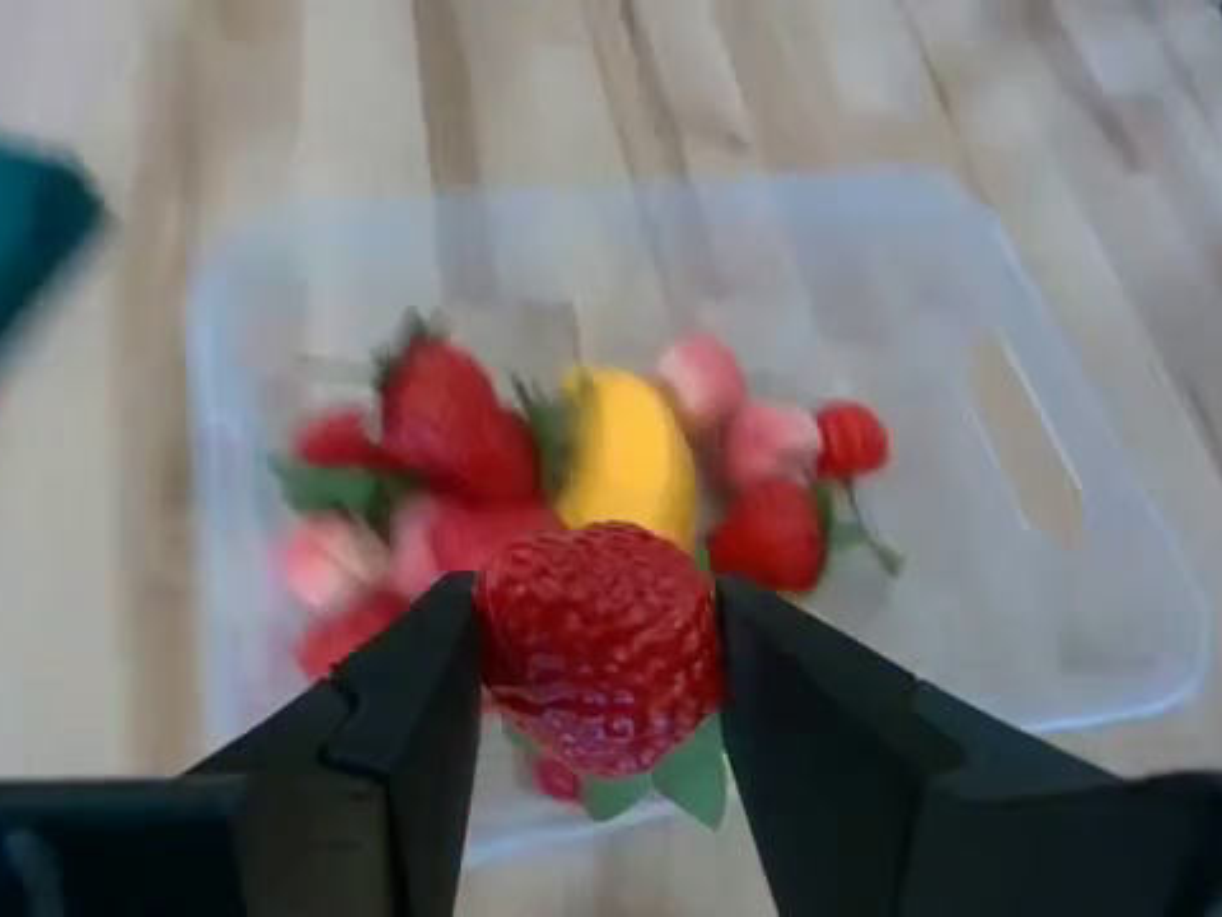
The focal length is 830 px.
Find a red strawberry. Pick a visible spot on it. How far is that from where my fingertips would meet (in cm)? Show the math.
Where the fingertips would meet: at (595, 612), depth ≈ 11.0 cm
Red strawberry: at (594, 602), depth ≈ 9.4 cm
Ahead = object depth - fingertip depth = 9.4 - 11.0 = -1.6 cm
Right of the fingertips ≈ -0.2 cm
Down from the fingertips ≈ -0.4 cm
Straight-line distance = √(ahead² + right² + down²) = √((-1.6)² + (-0.2)² + (-0.4)²) = 1.7 cm
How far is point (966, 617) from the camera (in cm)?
25.2
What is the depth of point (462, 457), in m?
0.203
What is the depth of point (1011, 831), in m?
0.050
